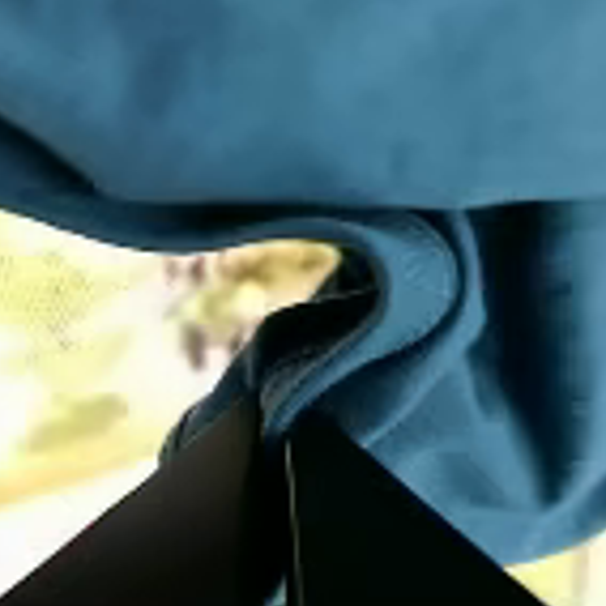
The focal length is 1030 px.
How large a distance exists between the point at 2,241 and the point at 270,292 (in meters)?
0.067

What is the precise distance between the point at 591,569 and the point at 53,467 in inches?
8.10

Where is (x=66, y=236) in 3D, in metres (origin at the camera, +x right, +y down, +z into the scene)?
(-0.052, -0.014, 0.222)

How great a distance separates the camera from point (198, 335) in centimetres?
25.0

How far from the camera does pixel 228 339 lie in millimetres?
253

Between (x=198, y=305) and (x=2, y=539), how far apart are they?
0.078 meters

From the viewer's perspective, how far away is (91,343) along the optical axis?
239 mm

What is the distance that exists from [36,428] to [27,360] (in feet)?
0.065

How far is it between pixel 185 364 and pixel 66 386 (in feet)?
0.097

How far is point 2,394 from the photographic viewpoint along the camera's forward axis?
23.6cm

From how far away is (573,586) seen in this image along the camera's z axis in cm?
36.8

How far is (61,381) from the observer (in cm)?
24.1

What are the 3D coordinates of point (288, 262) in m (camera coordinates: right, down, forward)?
(-0.004, -0.010, 0.249)

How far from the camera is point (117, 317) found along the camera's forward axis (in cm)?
23.8

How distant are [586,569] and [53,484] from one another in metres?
0.202

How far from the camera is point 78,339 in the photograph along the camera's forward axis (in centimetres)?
23.7

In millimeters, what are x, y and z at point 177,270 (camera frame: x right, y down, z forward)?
(-29, -7, 238)

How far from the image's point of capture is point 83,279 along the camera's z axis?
22.9cm
